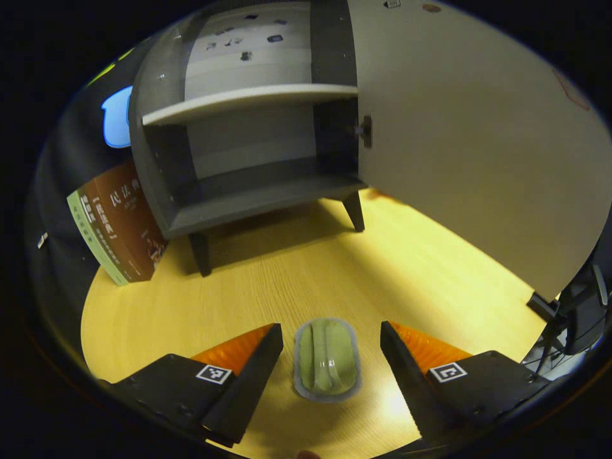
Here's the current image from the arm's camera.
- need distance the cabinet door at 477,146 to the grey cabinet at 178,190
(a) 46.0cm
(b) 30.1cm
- (a) 46.0cm
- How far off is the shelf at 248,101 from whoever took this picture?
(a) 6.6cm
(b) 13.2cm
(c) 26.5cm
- (c) 26.5cm
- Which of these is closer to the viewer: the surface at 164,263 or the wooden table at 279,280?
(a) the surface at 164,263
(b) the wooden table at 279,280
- (b) the wooden table at 279,280
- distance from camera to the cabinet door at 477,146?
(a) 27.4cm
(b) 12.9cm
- (b) 12.9cm
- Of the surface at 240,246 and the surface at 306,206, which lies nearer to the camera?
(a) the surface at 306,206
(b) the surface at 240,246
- (b) the surface at 240,246
